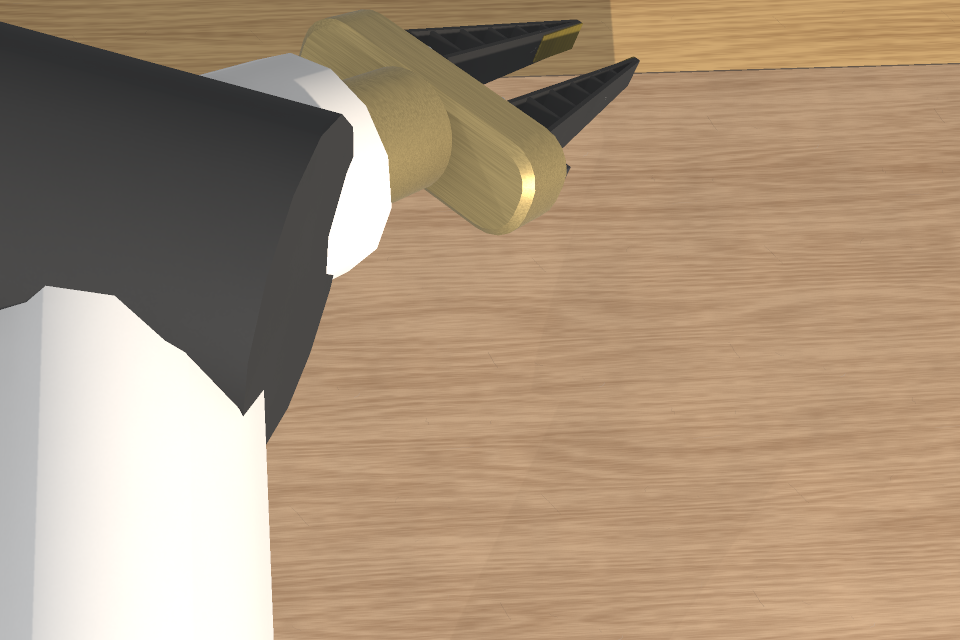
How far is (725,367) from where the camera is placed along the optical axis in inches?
31.79

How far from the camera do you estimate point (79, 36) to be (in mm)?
1858

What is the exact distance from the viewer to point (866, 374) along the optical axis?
0.810m

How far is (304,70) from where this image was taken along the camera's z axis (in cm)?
33.6

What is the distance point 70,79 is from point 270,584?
12.8cm

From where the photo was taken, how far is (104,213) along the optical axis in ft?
0.865

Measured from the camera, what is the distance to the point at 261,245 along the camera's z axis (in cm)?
26.3

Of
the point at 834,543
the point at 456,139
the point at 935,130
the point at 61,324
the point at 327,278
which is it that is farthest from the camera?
the point at 935,130

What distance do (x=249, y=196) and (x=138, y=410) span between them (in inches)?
2.11

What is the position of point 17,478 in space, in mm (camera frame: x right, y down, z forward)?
(-100, 34, 253)

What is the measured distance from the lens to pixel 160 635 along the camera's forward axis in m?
0.243

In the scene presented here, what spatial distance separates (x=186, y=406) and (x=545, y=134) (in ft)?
0.584

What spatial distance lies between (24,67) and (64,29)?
1722 mm

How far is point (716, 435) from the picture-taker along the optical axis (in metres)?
0.797

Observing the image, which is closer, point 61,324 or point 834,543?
point 61,324

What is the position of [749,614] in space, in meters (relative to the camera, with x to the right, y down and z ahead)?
(0.177, 0.193, 0.771)

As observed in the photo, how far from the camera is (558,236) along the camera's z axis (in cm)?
82.4

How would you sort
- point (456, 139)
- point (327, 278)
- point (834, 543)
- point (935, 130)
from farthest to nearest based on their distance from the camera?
point (935, 130) > point (834, 543) > point (456, 139) > point (327, 278)

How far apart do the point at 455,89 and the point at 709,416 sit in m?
0.459

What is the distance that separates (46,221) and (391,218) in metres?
0.563

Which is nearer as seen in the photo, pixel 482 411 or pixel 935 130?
pixel 482 411

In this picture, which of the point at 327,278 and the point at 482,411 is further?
the point at 482,411

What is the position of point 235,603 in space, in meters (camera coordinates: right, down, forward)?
(-0.054, 0.062, 0.258)
